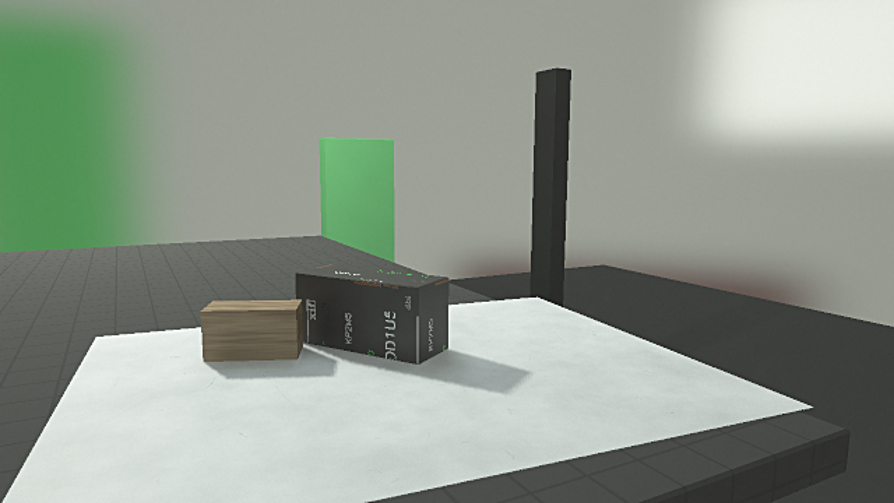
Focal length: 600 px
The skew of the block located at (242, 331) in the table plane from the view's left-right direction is 6 deg.
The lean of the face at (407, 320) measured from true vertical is 0 deg.
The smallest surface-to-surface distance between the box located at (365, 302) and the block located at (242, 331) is 0.8 cm.
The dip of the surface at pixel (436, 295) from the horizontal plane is 90 deg.
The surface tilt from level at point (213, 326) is 90 deg.
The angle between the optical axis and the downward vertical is 82 deg.
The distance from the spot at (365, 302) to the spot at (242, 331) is 10.2 cm.
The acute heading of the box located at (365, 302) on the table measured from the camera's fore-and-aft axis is 61 deg.
